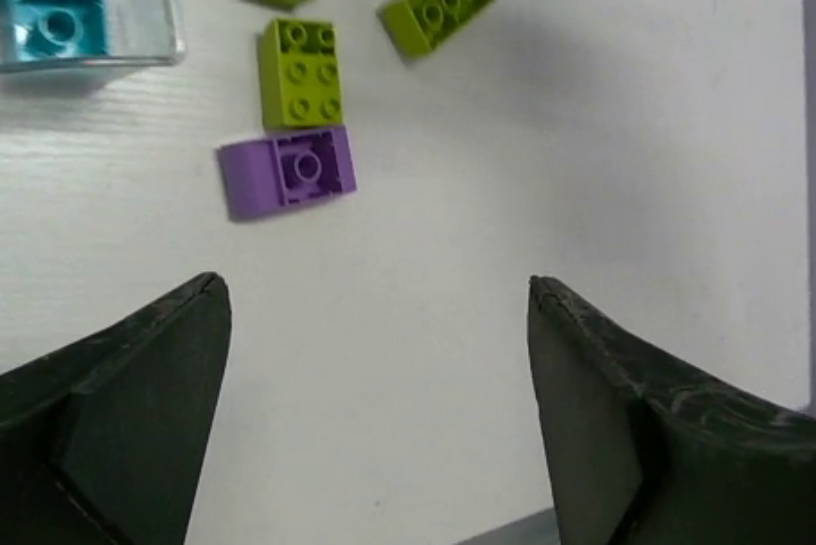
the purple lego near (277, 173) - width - 0.033 metres
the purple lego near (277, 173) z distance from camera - 0.303 metres
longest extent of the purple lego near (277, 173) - 0.058 metres
